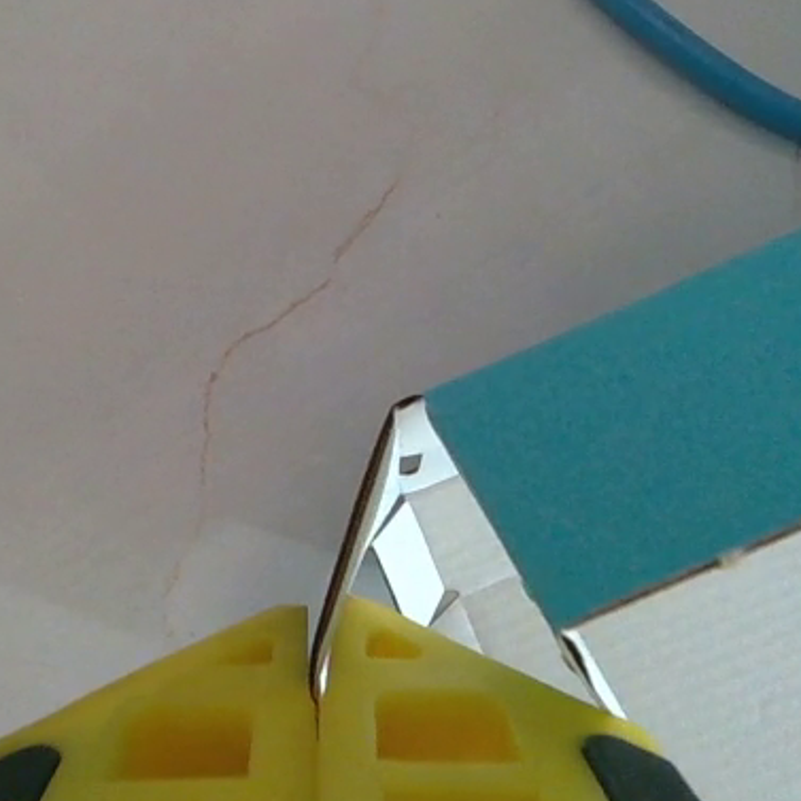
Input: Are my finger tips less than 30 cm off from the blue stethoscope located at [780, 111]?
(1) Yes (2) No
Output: (1) Yes
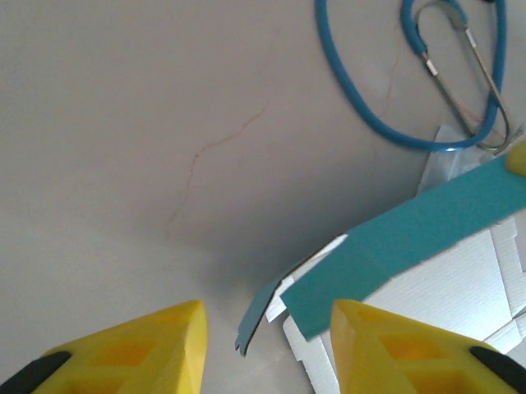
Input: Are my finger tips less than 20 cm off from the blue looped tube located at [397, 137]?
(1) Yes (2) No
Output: (2) No
